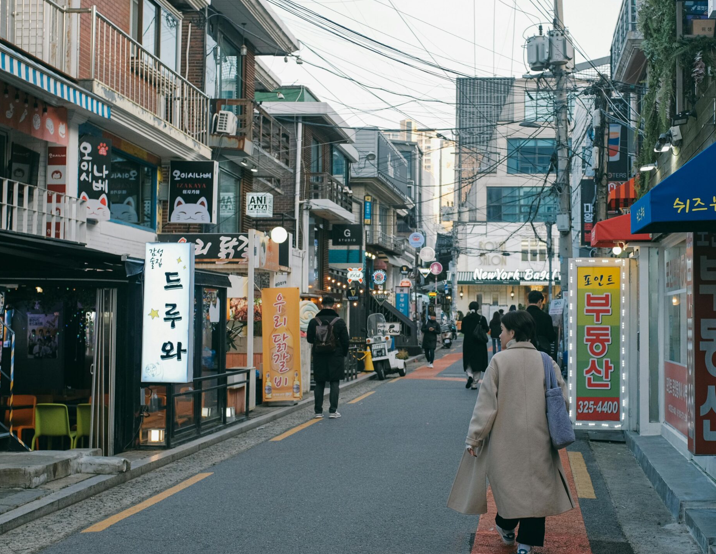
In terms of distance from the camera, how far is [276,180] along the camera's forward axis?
32.7 metres

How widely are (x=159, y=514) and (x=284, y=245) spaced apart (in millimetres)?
12878

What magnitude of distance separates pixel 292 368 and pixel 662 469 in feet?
28.9

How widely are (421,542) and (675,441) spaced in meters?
5.09

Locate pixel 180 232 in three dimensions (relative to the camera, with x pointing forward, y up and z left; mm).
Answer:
(23546, 1091, 4301)

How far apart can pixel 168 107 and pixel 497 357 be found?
548 inches

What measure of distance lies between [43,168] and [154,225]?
4557mm

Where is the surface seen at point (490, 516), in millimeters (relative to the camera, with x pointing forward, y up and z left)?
(8477, -2059, -1146)

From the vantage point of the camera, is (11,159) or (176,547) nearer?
(176,547)

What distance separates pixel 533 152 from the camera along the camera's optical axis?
217 feet

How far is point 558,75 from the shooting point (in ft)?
76.7

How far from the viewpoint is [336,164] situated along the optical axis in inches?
1650

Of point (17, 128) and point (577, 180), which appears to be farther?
point (577, 180)

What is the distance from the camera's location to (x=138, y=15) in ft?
61.0

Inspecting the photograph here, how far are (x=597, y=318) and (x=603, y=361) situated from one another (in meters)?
0.57

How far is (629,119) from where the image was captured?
974 inches

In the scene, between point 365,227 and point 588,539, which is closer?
point 588,539

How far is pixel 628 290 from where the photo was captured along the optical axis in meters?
13.0

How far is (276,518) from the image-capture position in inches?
325

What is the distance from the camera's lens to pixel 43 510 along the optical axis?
8.42 metres

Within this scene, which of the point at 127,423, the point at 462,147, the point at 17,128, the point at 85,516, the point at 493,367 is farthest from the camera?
the point at 462,147

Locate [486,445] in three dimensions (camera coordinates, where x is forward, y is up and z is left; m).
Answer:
(6.99, -1.20, -0.91)

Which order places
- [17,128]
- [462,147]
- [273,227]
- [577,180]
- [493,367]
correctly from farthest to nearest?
[462,147] → [577,180] → [273,227] → [17,128] → [493,367]
